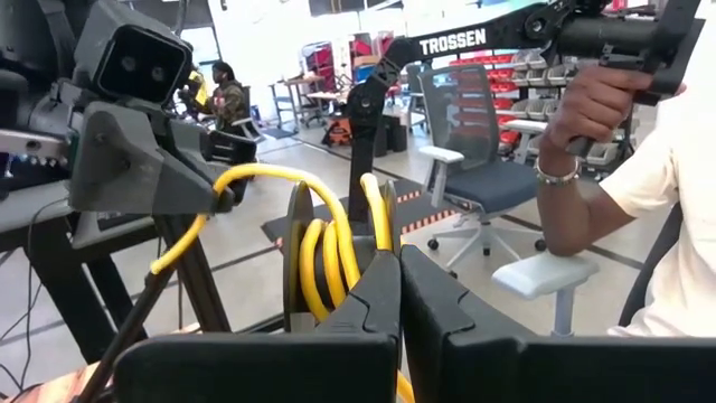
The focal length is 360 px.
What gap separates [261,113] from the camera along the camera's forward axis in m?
5.180

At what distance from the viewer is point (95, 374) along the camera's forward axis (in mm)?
499

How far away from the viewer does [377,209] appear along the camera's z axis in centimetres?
11.7

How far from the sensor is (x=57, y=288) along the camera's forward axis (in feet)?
2.685

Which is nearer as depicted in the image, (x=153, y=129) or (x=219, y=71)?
(x=153, y=129)

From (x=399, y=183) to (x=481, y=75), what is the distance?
151.9 cm

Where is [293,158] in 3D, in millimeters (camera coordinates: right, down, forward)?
(-858, -595, 4628)

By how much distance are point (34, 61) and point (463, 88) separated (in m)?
2.031

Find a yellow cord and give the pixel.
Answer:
(329,252)

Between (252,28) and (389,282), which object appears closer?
(389,282)

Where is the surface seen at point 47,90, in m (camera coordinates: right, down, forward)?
(-0.213, -0.078, 0.244)

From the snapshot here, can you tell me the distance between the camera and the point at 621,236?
2.152 m

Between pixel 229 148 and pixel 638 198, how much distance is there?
775 mm

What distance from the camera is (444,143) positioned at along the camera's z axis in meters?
1.966

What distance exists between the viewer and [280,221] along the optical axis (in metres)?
3.004

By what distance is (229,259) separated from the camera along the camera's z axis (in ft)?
8.303

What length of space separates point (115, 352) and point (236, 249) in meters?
2.239

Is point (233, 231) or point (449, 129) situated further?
point (233, 231)
